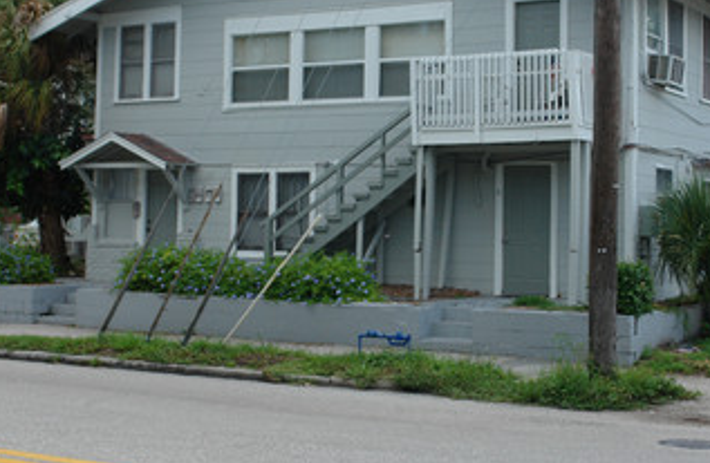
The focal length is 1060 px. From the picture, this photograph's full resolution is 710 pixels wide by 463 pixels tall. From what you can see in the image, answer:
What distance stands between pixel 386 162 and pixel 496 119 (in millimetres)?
2656

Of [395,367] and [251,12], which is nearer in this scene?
[395,367]

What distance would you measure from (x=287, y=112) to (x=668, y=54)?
655cm

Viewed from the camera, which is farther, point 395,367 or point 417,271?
point 417,271

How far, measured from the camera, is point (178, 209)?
19.6m

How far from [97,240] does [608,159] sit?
12.0m

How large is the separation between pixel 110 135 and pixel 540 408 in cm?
1091

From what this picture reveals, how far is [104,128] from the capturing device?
20803 millimetres

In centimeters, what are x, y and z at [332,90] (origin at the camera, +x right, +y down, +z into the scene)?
(-39, -245, 1840)

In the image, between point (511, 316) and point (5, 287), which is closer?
point (511, 316)

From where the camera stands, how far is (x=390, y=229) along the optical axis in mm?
17865

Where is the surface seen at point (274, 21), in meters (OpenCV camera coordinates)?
(-1.44, -3.76, 18.88)

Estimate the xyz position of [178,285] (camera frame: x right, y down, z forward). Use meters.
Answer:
(-2.68, 0.80, 16.45)

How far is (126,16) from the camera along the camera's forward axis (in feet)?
67.5

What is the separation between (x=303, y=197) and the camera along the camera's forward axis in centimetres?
1841

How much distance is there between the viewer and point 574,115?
14.8 metres

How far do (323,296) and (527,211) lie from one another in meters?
3.67

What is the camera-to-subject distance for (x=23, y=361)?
14.5 meters

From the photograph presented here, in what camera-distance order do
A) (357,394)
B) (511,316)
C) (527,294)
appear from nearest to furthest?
1. (357,394)
2. (511,316)
3. (527,294)

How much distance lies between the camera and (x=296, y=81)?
1861 centimetres

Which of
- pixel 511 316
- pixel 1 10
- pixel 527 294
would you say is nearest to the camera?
pixel 511 316

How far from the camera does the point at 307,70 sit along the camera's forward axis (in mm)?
18616

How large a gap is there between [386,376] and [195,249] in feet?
23.1
